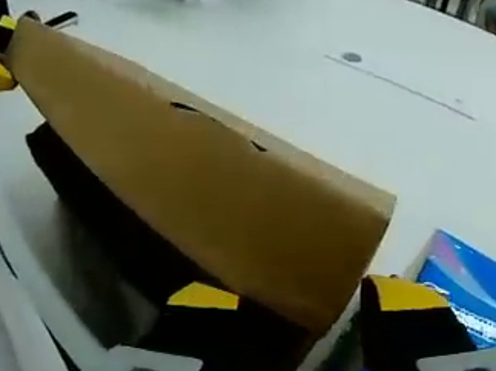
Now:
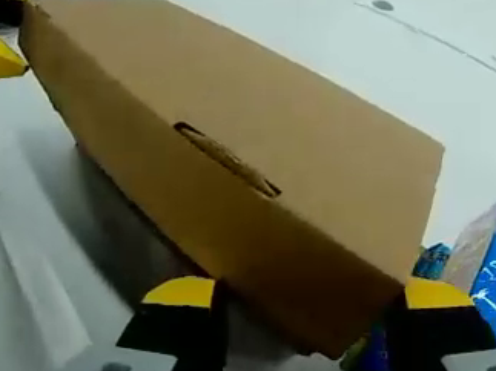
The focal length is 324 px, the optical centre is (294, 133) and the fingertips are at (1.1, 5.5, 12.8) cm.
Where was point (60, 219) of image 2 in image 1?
[43, 270]
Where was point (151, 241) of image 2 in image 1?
[124, 288]
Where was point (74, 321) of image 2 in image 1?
[56, 362]
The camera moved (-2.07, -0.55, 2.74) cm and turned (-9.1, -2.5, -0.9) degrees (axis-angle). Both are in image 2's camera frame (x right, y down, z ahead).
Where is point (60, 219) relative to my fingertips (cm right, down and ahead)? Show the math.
In image 1: (43, 270)
Lens distortion: too large to triangulate
Estimated depth ≈ 22.9 cm
Right of the camera ≈ -21.2 cm
Down from the camera ≈ 7.9 cm
Offset = (right, down, depth) - fingertips = (-21.2, 7.9, 22.9) - (1.1, 5.5, 12.8) = (-22.3, 2.4, 10.1) cm
Between the fingers? no
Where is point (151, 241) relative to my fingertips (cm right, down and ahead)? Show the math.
In image 1: (124, 288)
Lens distortion: too large to triangulate
Estimated depth ≈ 23.3 cm
Right of the camera ≈ -11.6 cm
Down from the camera ≈ 8.8 cm
Offset = (right, down, depth) - fingertips = (-11.6, 8.8, 23.3) - (1.1, 5.5, 12.8) = (-12.7, 3.3, 10.5) cm
Between the fingers? no
